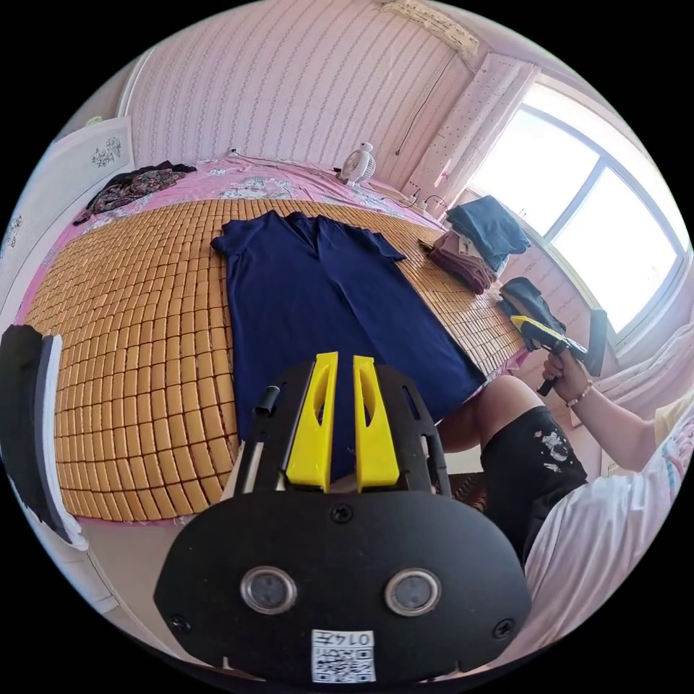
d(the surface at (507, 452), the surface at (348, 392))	31.2 centimeters
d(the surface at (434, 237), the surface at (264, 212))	78.6 centimeters
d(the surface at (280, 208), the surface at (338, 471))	70.3 centimeters
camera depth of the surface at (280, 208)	52.5 centimeters
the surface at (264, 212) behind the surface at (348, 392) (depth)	21.7 centimeters
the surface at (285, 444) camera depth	6.9 centimeters
